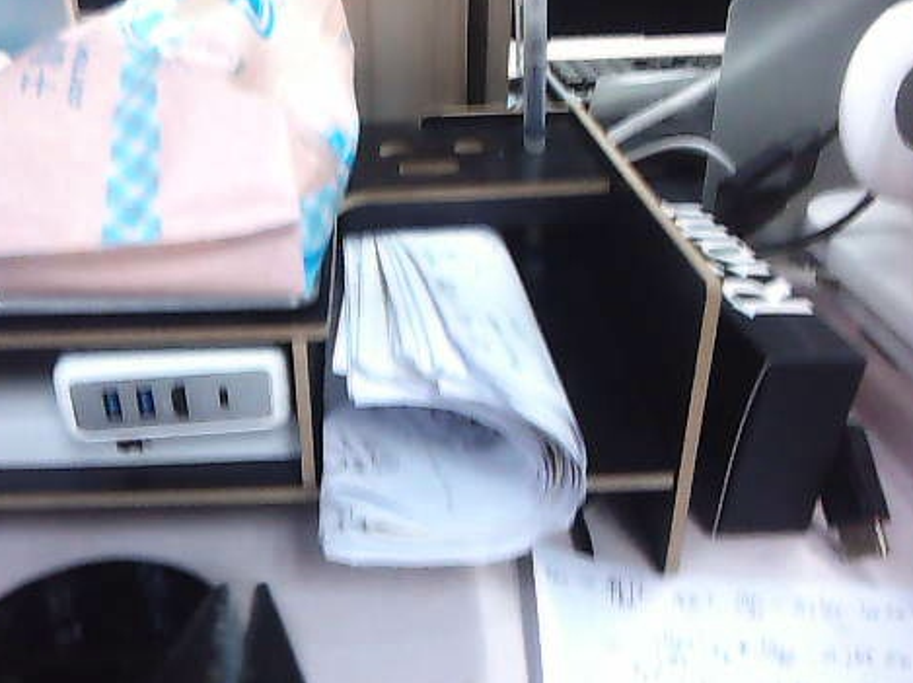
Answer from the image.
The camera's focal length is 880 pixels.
remaining stroke from fingertips to the pink tissue pack at (160, 152): 7.1 in
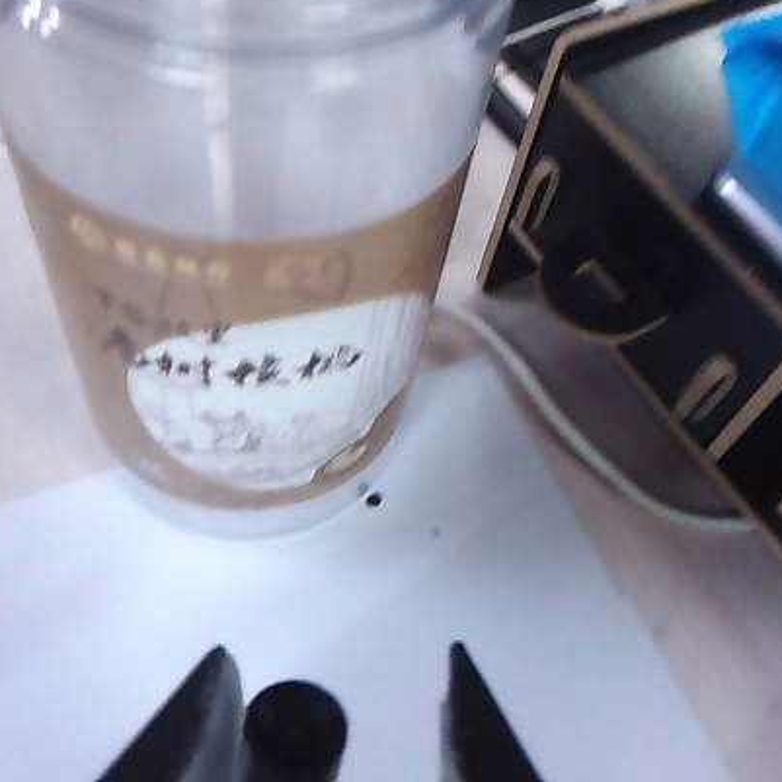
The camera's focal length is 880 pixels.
remaining stroke from fingertips to the cup at (238, 41): 2.6 in
